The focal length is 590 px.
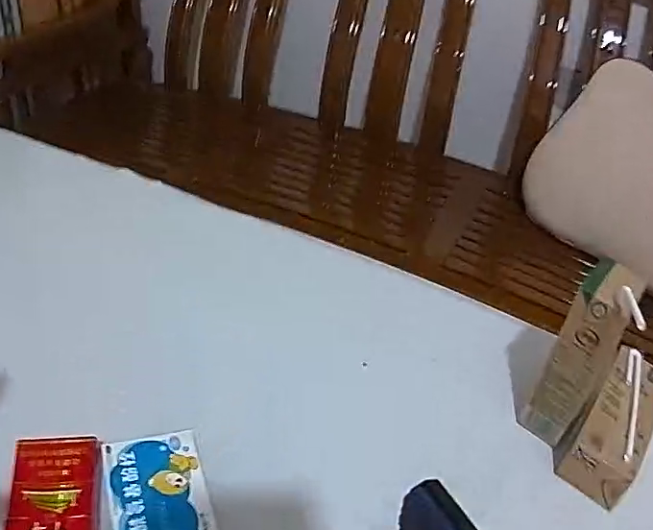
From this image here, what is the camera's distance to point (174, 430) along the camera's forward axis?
38.9 cm

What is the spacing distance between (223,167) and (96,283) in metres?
0.752

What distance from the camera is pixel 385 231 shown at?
106.9 centimetres

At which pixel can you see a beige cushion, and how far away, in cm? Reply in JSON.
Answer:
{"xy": [629, 182], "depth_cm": 98.2}

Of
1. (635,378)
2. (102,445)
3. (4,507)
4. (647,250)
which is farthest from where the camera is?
(647,250)

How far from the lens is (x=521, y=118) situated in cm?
124.3

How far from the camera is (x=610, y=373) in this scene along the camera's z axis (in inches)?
16.69

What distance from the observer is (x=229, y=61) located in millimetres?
1488

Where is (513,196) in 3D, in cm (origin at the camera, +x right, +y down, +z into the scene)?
(40.4, -14.9, 121.8)

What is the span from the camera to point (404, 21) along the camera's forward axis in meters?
1.267

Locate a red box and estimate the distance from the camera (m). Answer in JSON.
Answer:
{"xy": [54, 499], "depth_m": 0.308}

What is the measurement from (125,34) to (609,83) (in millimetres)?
1258

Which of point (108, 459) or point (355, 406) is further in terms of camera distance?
point (355, 406)

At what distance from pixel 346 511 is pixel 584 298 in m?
0.203

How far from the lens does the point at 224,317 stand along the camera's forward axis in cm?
48.9

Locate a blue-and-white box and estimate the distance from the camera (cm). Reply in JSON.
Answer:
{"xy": [163, 516], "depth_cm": 31.2}

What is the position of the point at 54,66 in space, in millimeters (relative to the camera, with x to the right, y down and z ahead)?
(-680, -540, 1372)

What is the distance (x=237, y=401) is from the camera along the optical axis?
418 mm

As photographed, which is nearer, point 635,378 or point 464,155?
point 635,378

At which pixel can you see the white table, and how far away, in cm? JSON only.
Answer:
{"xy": [169, 307], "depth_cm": 49.1}

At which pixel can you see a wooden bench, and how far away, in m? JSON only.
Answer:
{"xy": [361, 143], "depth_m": 1.347}

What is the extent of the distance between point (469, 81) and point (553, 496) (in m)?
1.114
